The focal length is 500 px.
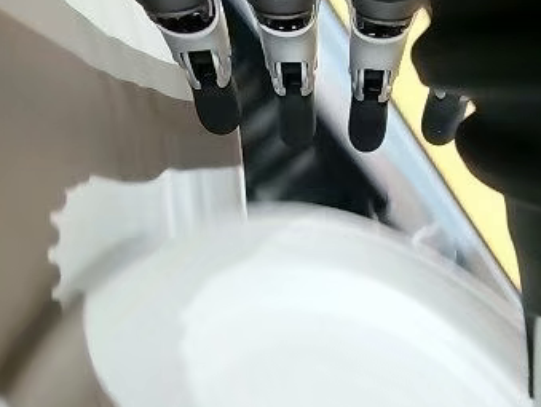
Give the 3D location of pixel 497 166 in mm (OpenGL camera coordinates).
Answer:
(30, 5, -63)

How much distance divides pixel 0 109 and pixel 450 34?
15.0cm

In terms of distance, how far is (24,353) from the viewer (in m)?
0.159

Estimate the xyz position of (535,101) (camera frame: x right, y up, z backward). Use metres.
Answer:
(0.030, 0.012, -0.055)

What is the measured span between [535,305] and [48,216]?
15.3cm

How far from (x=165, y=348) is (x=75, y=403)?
0.032 m

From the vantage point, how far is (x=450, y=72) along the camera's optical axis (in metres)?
0.063

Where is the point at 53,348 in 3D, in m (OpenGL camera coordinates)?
(-0.068, -0.047, -0.164)

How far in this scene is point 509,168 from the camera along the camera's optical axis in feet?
0.200

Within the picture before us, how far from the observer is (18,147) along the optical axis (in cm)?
17.0

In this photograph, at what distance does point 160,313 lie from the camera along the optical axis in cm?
18.3

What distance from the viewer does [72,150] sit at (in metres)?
0.185

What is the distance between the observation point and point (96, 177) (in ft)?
0.620

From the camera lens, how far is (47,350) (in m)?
0.163

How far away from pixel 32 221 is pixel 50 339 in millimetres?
38

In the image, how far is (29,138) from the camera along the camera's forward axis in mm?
174
